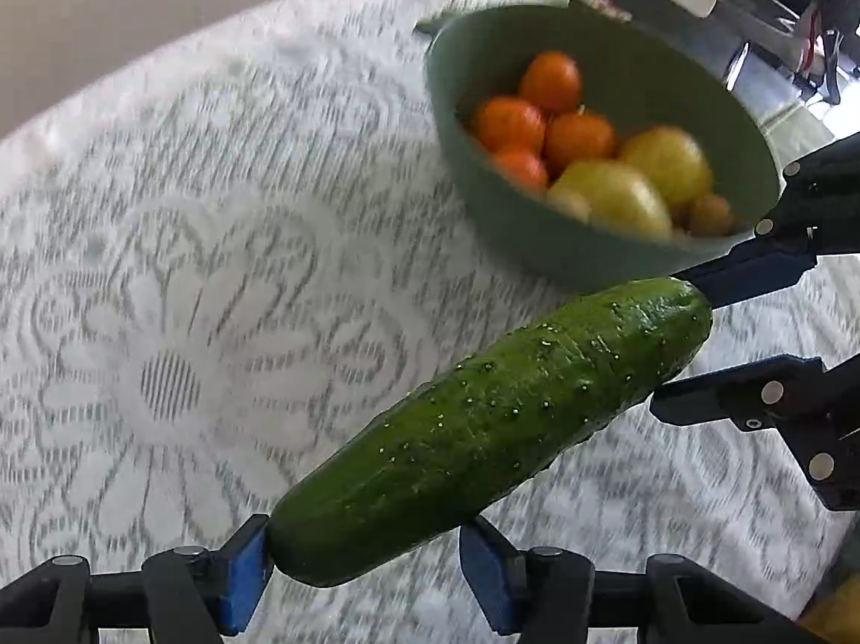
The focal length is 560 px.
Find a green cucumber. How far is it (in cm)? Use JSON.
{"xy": [488, 423], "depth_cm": 13.5}
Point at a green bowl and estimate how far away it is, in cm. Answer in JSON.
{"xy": [637, 81], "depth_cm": 28.8}
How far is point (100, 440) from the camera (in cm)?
24.8
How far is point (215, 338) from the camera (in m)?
0.27
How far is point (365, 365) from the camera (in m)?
0.26
